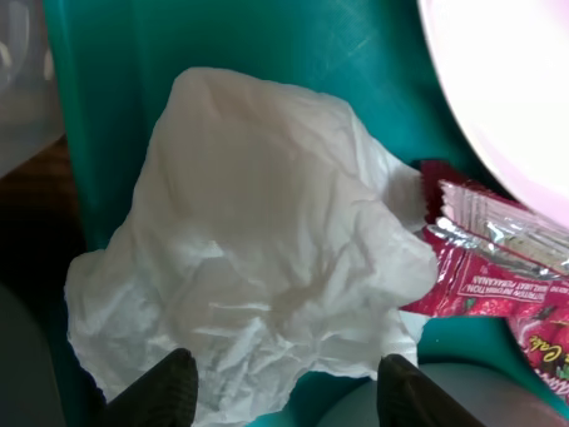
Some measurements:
If the camera pans steadily, which direction, right or left, keeps the plate near [565, 113] in view the longest? right
Which way must the camera pan, right or left, for the wrapper to arrive at the middle of the frame? right
Is a leftward sweep from the image centre the one that risks meeting the wrapper? no
If the plate near [565, 113] were dragged vertically to the bottom of the photo, would the bottom-right quarter contain it? yes
